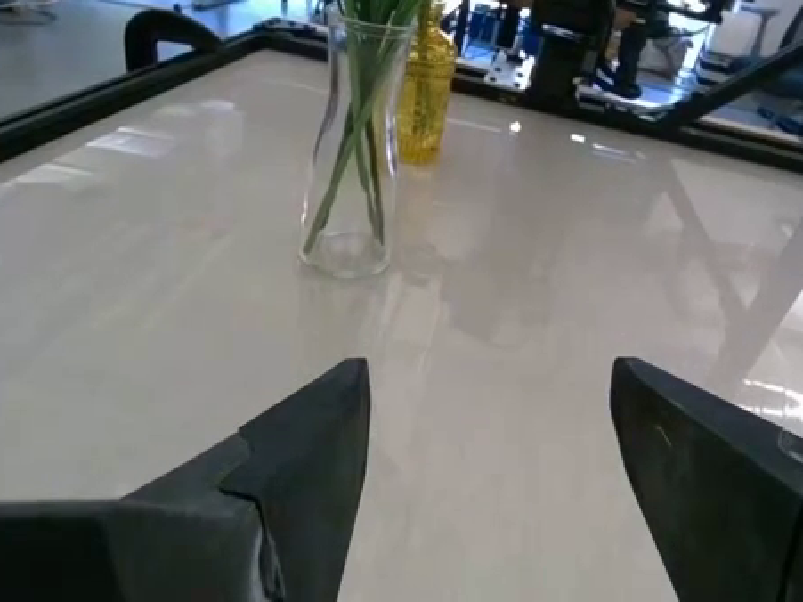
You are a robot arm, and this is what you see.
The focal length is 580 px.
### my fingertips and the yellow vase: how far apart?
about 40.0 cm

